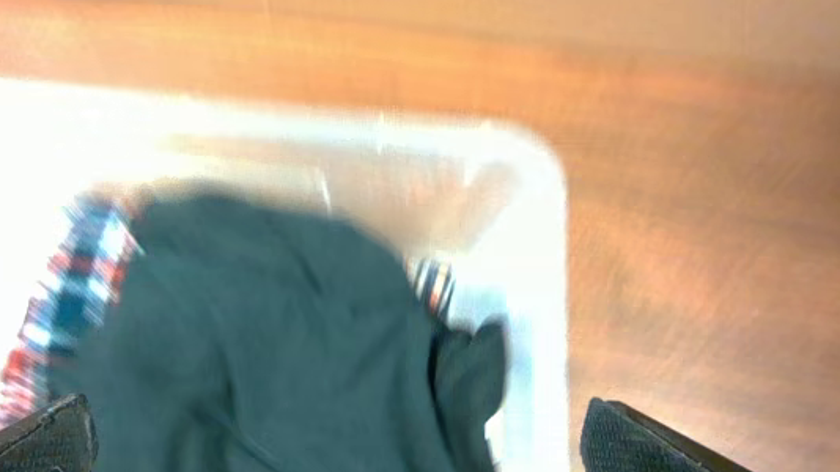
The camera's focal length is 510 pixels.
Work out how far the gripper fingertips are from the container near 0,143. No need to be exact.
About 0.26 metres
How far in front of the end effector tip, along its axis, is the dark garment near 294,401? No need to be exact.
About 0.11 metres
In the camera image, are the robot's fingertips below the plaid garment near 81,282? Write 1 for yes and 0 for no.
1
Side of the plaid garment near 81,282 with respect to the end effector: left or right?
Left
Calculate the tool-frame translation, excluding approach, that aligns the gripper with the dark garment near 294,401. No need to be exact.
Left: 0.03 metres, then down: 0.10 metres
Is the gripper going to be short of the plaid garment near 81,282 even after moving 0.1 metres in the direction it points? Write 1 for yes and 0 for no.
1
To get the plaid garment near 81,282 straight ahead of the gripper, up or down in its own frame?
Down
